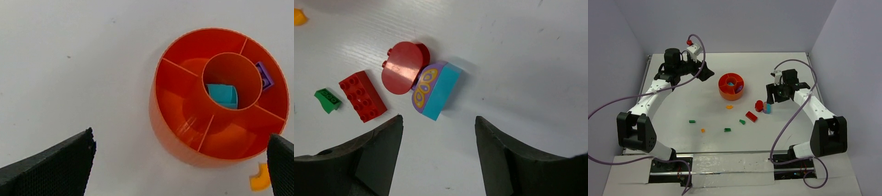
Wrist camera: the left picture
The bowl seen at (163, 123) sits 15cm from the gripper's fingertips.
